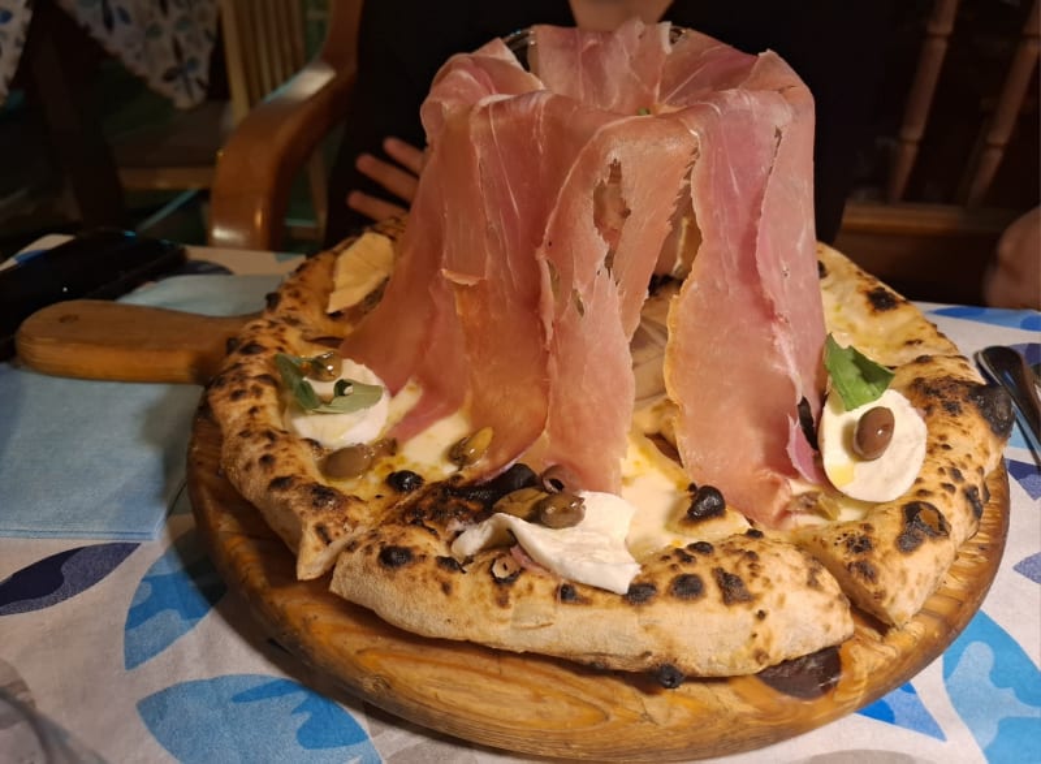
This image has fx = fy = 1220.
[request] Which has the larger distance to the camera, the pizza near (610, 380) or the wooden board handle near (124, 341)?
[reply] wooden board handle
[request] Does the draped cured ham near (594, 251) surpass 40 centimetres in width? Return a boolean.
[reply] False
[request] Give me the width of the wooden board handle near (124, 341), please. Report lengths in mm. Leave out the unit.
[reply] 38
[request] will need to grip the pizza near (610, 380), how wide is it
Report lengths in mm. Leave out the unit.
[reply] 296
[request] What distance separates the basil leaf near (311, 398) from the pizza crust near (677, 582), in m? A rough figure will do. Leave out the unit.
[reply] 0.17
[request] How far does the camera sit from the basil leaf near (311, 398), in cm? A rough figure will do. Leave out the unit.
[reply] 49
